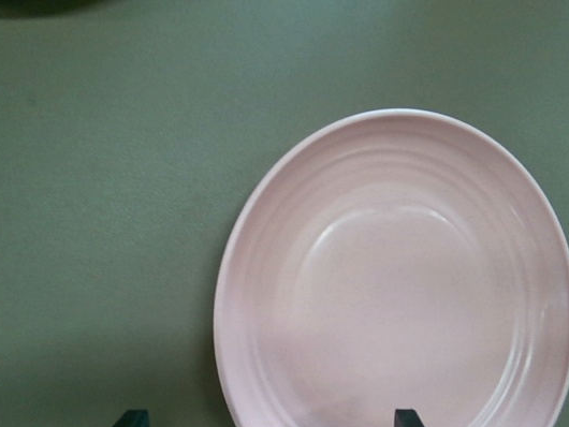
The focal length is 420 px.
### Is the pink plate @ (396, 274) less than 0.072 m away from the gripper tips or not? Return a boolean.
false

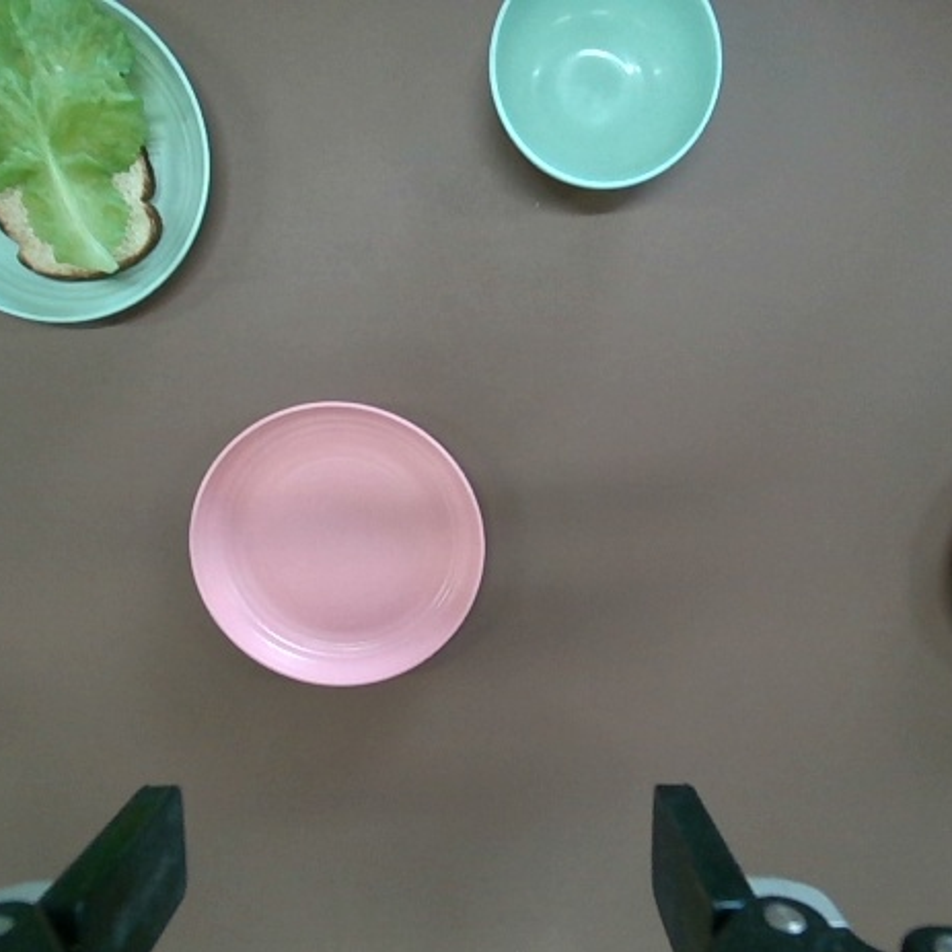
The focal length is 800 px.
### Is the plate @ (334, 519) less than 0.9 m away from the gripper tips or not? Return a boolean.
true

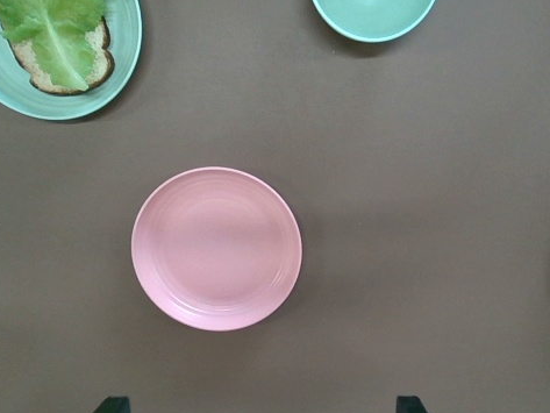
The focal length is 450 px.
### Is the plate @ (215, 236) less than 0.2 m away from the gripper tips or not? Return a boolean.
false

